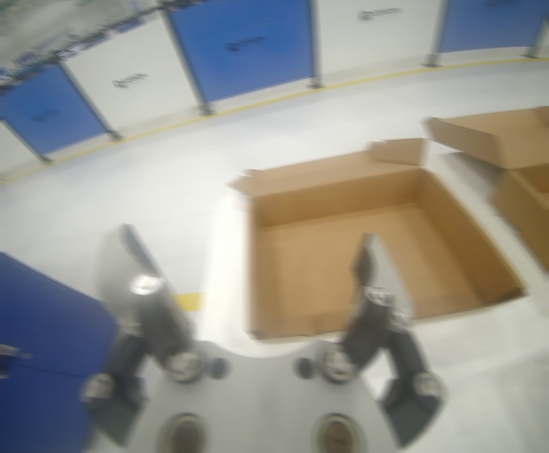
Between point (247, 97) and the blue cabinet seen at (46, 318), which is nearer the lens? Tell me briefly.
the blue cabinet seen at (46, 318)
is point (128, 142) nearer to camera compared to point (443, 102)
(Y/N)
N
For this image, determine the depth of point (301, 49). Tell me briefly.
Depth: 2.39 m.
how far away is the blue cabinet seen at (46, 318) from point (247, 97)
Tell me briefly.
Looks like 3.18 m.
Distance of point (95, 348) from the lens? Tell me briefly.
Its depth is about 0.97 m.
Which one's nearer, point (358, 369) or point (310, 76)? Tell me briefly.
Point (358, 369) is closest.
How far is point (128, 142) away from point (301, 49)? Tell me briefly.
Looks like 2.73 m.
